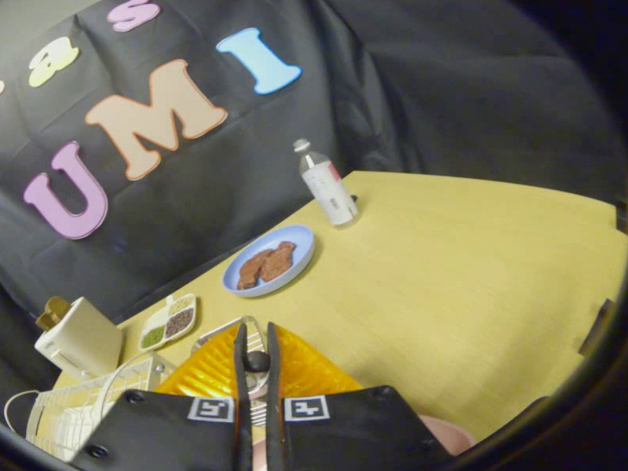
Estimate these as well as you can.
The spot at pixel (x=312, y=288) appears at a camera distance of 38.4 cm.
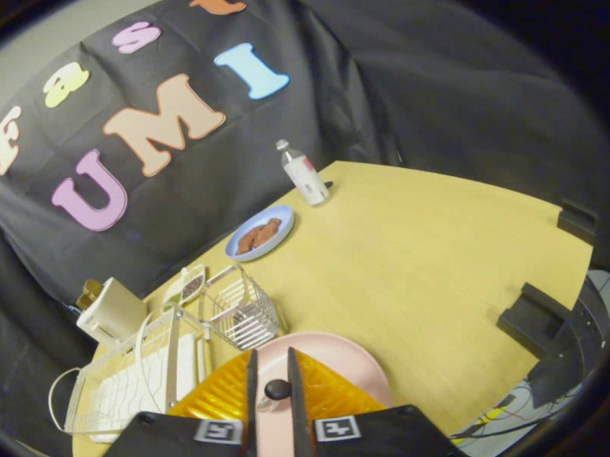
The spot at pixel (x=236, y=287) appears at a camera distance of 48.5 cm.
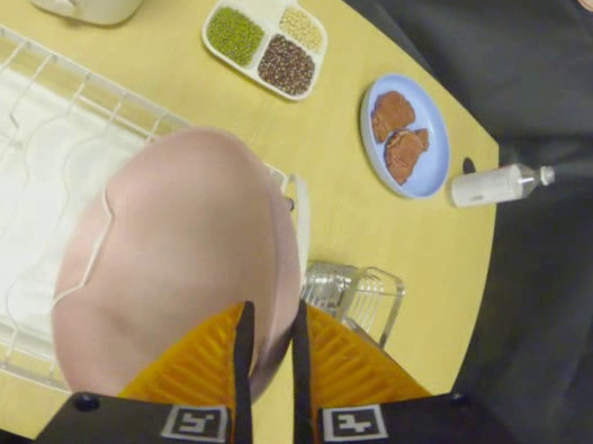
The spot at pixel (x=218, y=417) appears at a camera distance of 7.2 cm.
